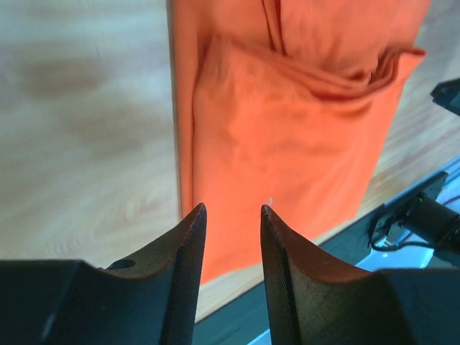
**Question:** how far forward must the claw go to be level with the orange cloth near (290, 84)
A rough figure will do. Don't use digits.
**Answer:** sixty-five millimetres

**Question:** Before grasping the orange cloth, should you move the gripper right? Yes or no?
**Answer:** yes

